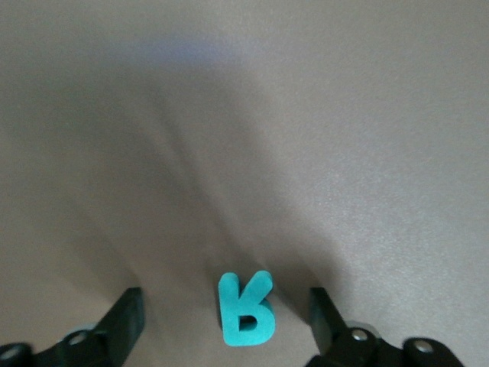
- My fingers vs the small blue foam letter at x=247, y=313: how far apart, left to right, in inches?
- right by 0.4 in
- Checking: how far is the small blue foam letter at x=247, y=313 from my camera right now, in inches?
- 5.5 in
